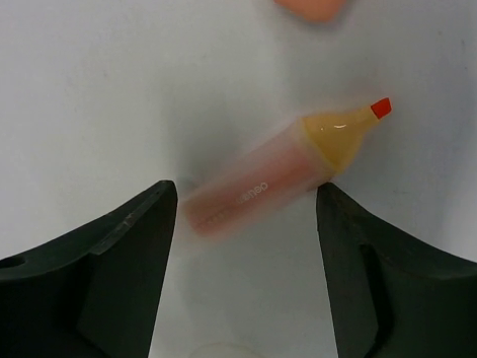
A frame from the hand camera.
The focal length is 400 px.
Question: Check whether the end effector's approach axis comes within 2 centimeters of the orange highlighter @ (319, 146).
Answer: Nope

